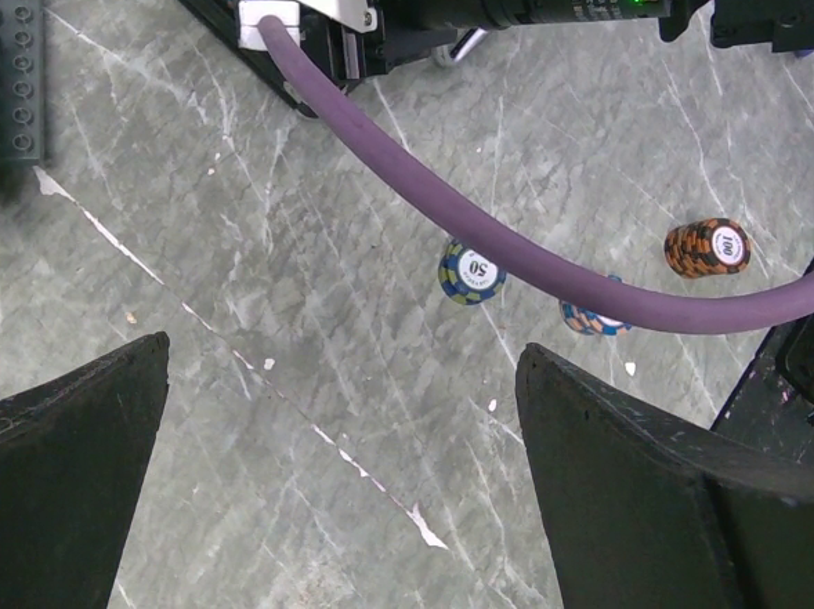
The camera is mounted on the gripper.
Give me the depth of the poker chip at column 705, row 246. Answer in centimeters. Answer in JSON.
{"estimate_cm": 40.6}
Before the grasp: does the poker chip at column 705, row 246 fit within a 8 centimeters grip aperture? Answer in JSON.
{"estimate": true}
